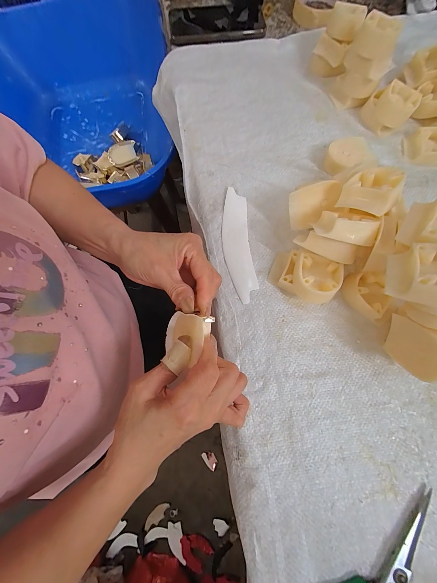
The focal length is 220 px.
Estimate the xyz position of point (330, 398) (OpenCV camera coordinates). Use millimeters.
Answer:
(121, 116, 244)

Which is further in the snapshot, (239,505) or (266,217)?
(266,217)

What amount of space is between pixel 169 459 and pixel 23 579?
0.843 m

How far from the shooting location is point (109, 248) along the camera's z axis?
0.228 metres

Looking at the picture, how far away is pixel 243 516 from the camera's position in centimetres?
22.4

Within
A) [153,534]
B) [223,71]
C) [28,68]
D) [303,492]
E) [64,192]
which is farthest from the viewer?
[153,534]

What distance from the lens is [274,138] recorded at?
1.096 ft

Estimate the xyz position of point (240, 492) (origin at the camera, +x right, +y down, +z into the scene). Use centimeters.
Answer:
(2.3, 20.5, 23.0)

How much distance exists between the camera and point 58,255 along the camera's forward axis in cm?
20.7

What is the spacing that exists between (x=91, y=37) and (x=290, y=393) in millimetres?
1013

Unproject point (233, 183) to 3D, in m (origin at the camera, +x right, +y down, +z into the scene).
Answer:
(0.021, -0.150, 0.313)

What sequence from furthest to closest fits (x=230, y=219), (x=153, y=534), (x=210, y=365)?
(x=153, y=534)
(x=230, y=219)
(x=210, y=365)

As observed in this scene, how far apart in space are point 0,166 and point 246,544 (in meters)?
0.421

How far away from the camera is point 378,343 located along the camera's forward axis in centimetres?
25.8

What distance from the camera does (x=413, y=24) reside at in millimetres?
386

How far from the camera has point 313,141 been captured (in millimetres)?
332

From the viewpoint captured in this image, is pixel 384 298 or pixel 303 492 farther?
pixel 384 298

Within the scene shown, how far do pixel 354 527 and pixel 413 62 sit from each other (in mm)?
609

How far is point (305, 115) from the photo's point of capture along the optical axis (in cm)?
34.4

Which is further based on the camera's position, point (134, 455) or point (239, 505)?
point (239, 505)

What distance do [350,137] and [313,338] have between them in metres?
0.294

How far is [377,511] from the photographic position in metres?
0.216

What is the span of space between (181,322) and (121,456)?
0.392ft
